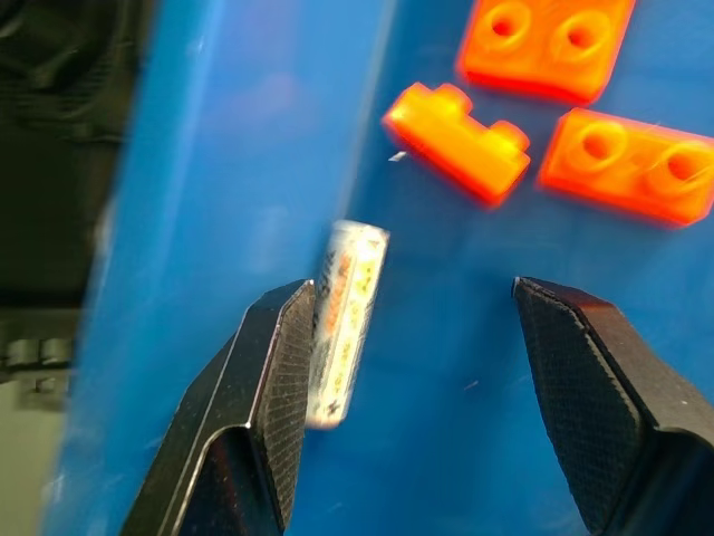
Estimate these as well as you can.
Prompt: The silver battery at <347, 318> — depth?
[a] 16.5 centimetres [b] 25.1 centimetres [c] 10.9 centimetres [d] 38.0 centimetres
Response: [c]

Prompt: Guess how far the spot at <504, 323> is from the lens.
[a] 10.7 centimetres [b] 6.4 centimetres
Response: [a]

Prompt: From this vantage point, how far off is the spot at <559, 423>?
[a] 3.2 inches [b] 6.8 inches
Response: [a]

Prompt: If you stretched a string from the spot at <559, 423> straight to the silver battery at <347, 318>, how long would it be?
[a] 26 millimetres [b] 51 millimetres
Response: [b]

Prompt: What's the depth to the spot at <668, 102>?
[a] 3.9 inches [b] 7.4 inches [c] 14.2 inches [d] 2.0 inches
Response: [a]

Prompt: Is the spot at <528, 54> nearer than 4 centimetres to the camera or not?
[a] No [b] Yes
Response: [a]

